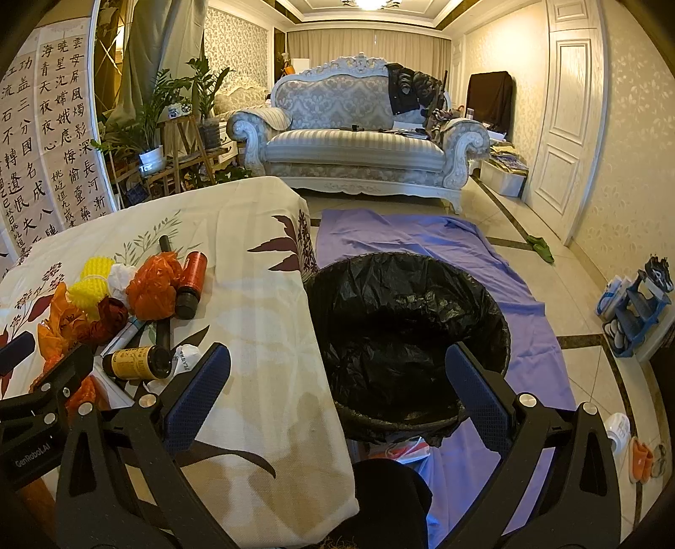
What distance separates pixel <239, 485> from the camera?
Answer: about 10.2 cm
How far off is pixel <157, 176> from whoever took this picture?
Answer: about 110.7 cm
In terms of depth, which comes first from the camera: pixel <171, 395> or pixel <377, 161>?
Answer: pixel <171, 395>
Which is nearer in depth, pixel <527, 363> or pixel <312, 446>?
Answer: pixel <312, 446>
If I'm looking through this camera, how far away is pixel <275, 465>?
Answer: about 11.6 cm
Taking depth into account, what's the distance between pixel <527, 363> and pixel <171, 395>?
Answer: about 113.4 cm
